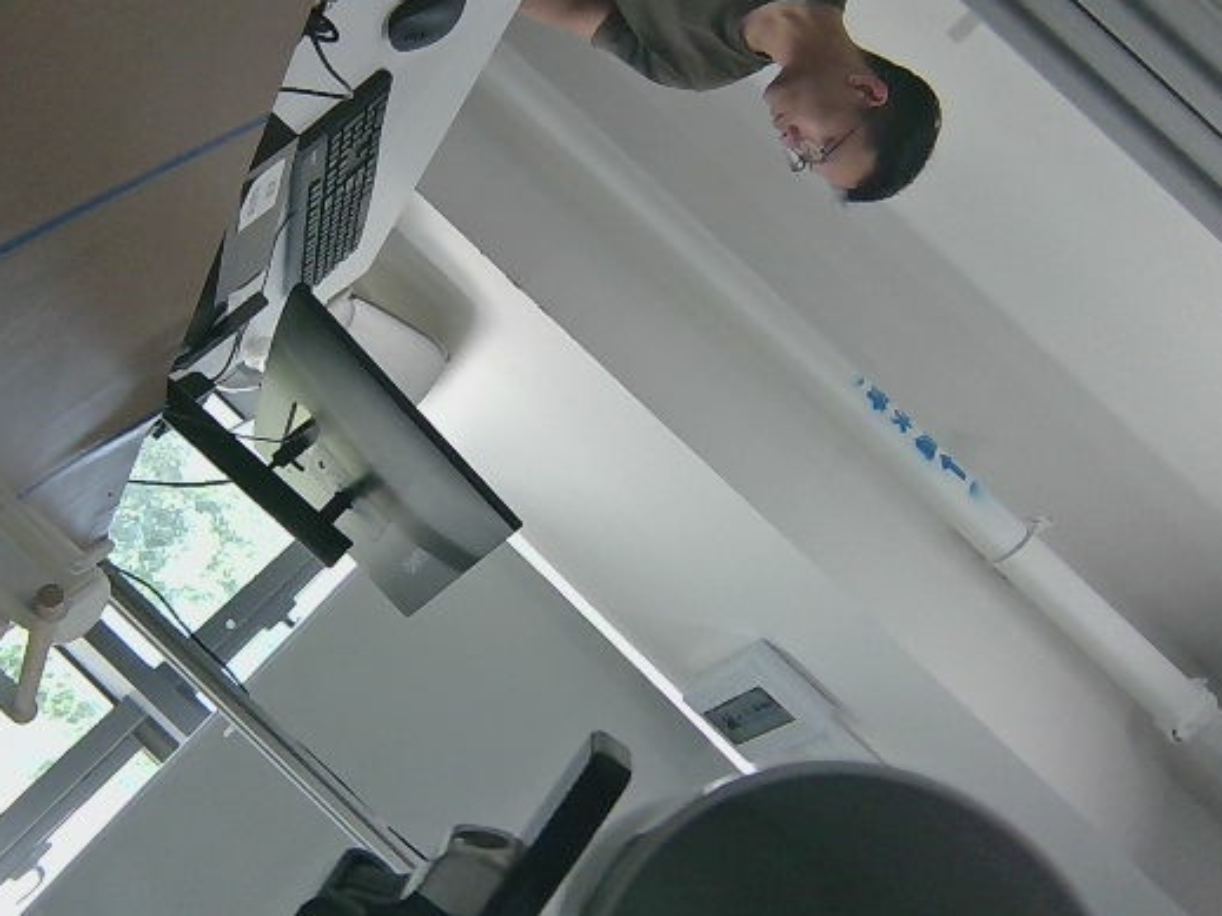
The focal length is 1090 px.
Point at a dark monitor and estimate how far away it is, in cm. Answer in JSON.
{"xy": [361, 453], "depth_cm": 115.3}
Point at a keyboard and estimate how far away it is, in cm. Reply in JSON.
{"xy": [340, 144], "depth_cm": 121.4}
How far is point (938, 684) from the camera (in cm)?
236.9
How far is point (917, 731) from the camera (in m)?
2.485
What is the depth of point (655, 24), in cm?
178.9
